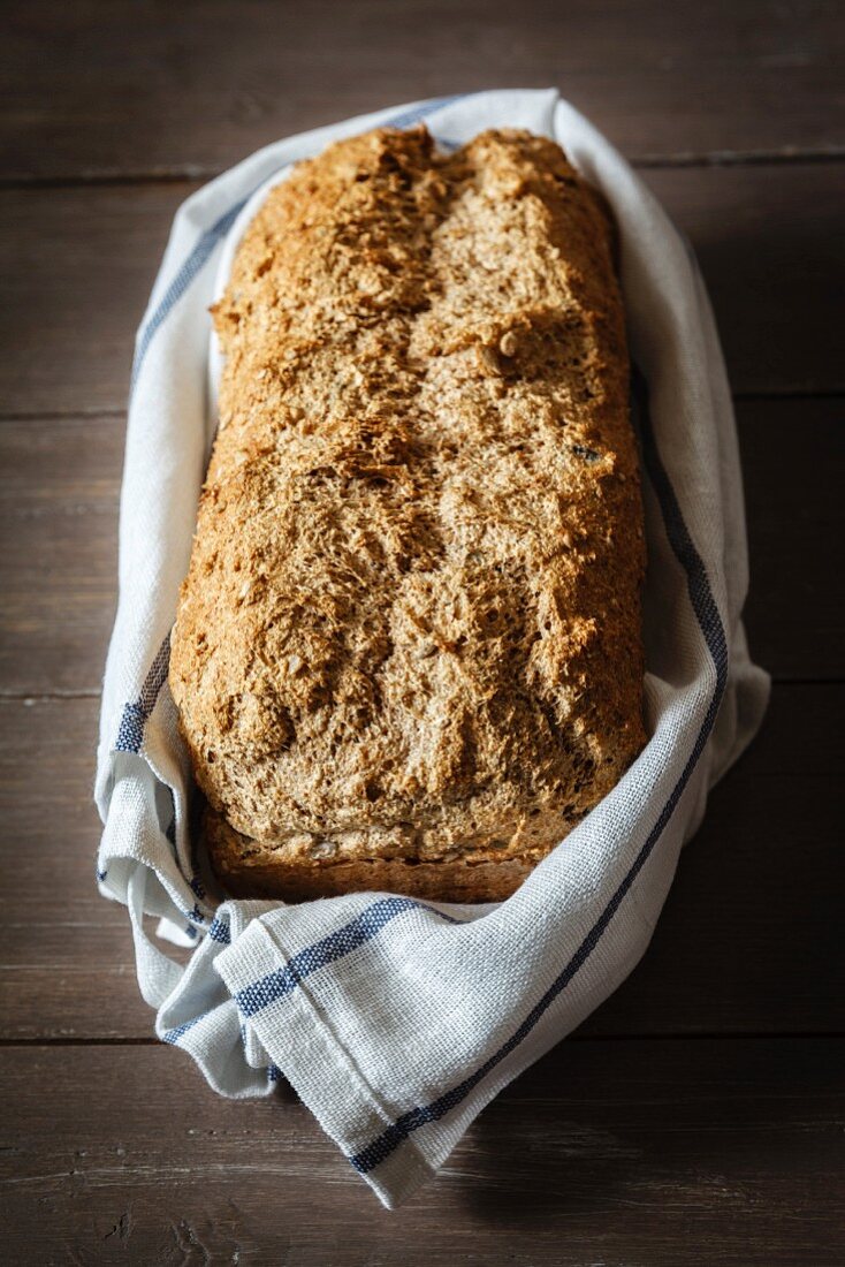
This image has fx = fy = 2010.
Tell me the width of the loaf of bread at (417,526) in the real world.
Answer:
Around 0.137 m.
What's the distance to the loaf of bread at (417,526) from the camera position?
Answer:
Around 0.621 m.
